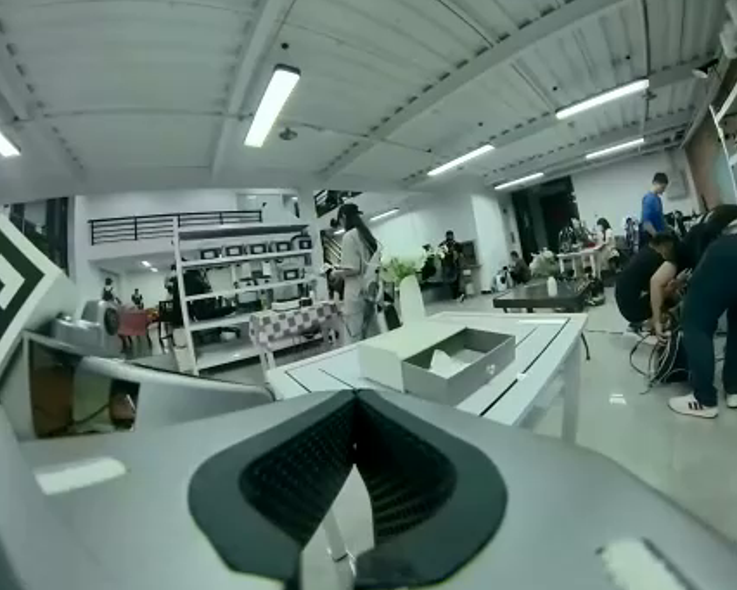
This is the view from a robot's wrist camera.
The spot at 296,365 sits 0.700 metres from the camera.
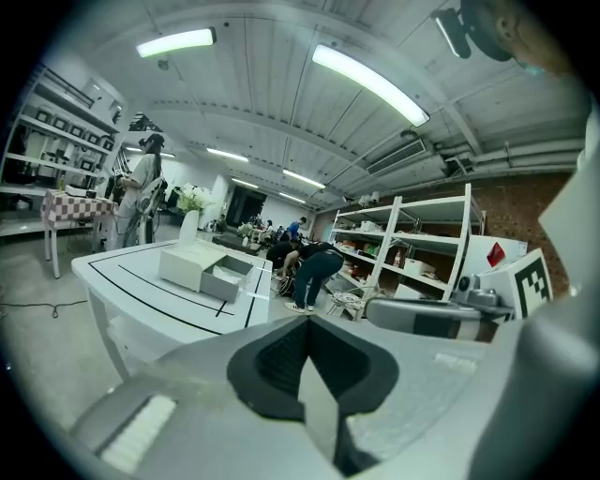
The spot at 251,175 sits 4.569 metres from the camera.
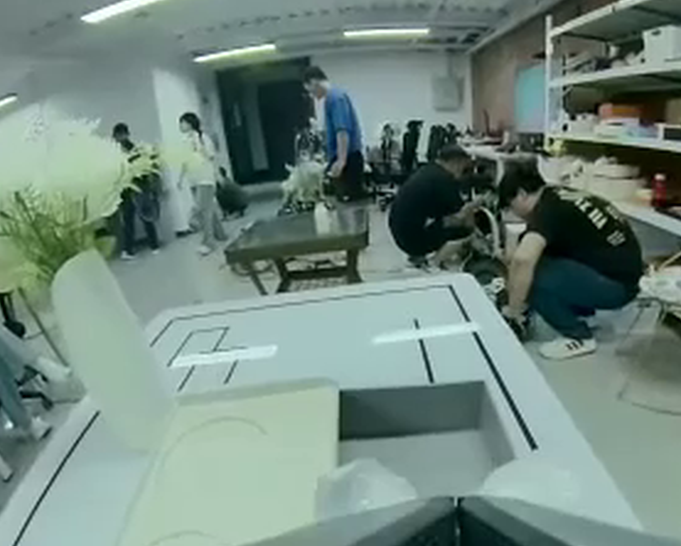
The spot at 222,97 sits 5.267 metres from the camera.
